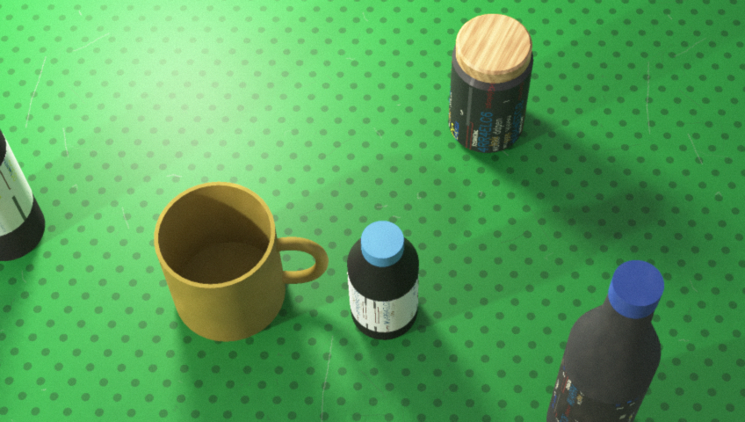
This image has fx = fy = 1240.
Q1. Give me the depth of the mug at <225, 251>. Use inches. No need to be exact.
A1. about 39 inches

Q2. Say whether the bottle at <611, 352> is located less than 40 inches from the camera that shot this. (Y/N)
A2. Y

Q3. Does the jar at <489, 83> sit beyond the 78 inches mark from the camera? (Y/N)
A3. N

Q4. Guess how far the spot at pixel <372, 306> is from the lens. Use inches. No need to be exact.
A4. about 36 inches

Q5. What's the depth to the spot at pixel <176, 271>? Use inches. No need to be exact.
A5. about 38 inches

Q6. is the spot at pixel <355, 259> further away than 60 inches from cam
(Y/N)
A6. N

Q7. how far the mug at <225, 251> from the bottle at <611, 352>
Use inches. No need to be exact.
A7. about 14 inches

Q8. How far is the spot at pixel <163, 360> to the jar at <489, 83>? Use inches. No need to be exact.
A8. about 13 inches

